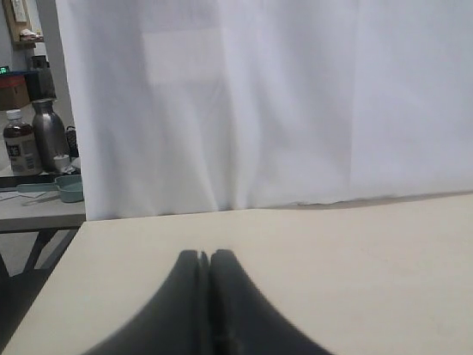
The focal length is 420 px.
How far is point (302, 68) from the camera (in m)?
0.631
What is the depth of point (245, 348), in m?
0.068
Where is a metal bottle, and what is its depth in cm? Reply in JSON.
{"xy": [48, 126], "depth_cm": 108.0}
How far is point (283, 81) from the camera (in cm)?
64.0
